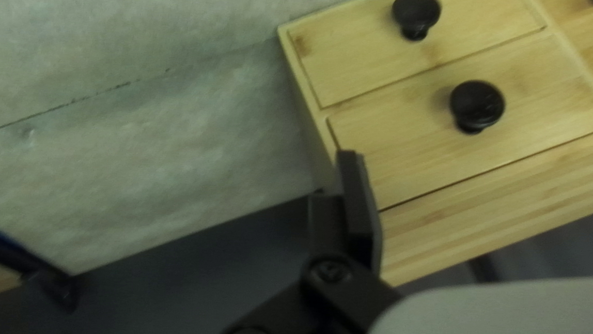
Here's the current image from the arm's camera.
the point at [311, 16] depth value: 38.5 centimeters
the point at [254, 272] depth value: 67.7 centimeters
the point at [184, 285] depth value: 67.6 centimeters
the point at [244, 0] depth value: 35.9 centimeters
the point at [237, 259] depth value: 68.4 centimeters
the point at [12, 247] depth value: 53.3 centimeters
